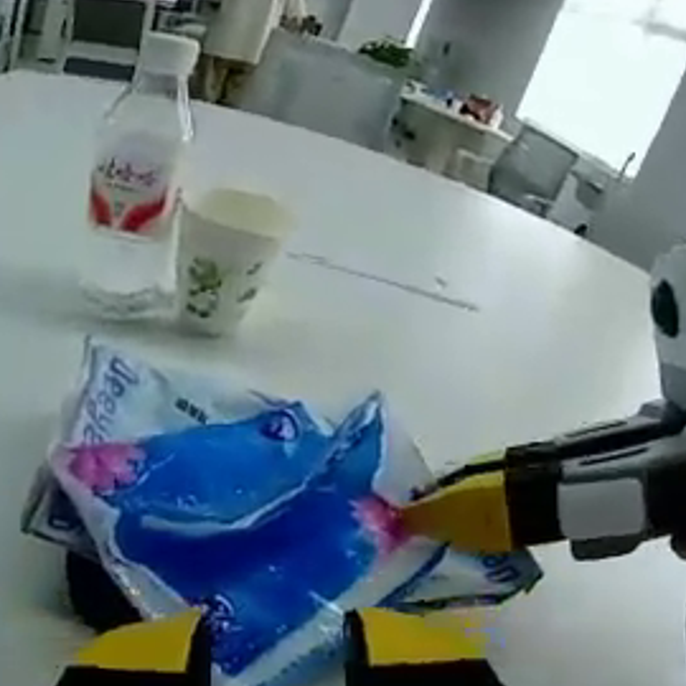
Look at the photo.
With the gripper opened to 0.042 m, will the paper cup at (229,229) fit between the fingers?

nope

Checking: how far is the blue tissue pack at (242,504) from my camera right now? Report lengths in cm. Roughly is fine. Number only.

17

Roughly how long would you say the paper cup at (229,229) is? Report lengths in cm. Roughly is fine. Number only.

9

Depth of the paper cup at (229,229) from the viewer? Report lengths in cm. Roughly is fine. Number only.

29

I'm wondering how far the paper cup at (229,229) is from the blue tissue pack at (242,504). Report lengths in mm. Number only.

174

